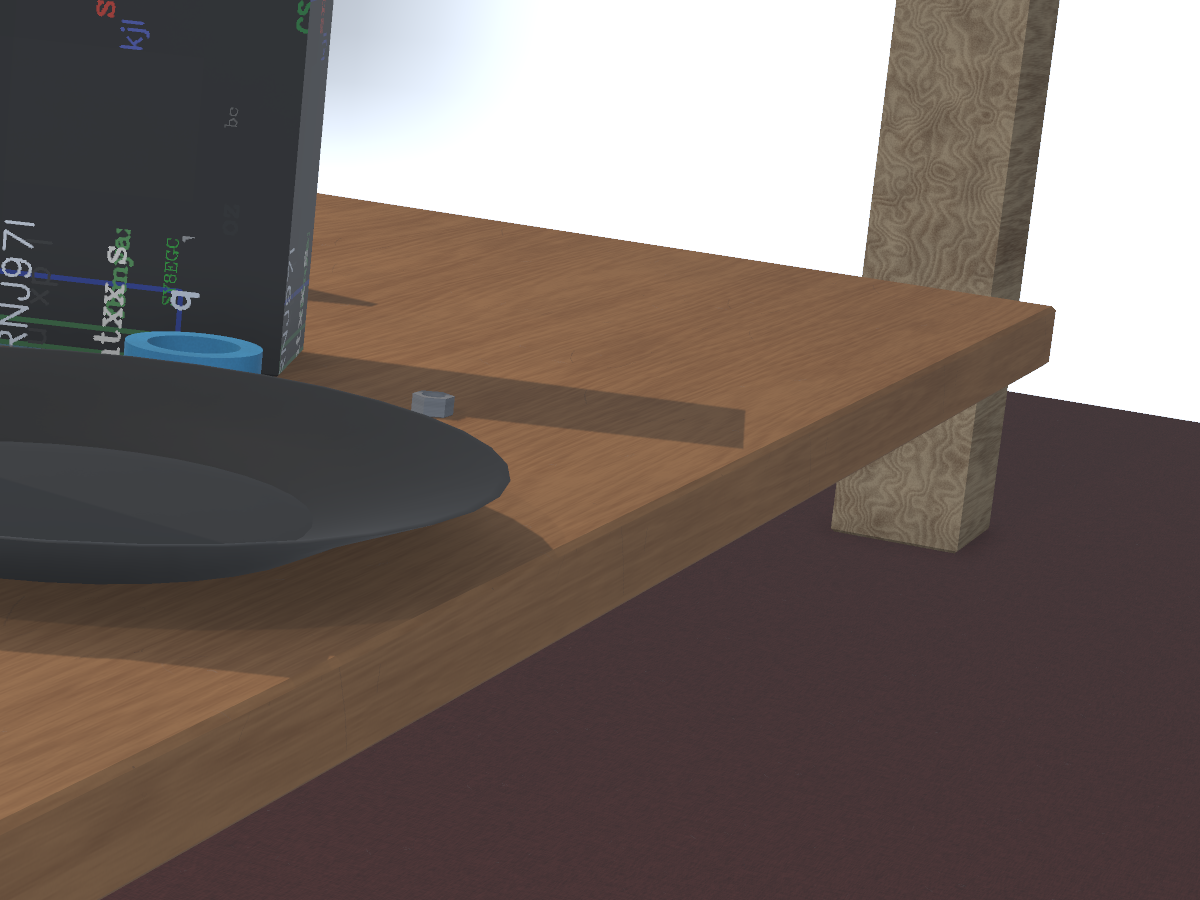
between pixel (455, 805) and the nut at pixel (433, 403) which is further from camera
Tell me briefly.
Pixel (455, 805) is the more distant one.
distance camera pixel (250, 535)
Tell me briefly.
Roughly 33.1 inches from the viewpoint.
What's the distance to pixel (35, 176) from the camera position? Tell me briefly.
About 42.8 inches from the camera.
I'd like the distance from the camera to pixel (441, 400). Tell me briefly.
I'd say 41.5 inches.
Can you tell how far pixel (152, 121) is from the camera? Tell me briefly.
That's 42.6 inches.
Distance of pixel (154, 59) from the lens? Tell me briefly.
Roughly 42.4 inches from the viewpoint.
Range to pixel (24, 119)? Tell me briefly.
Roughly 42.7 inches.
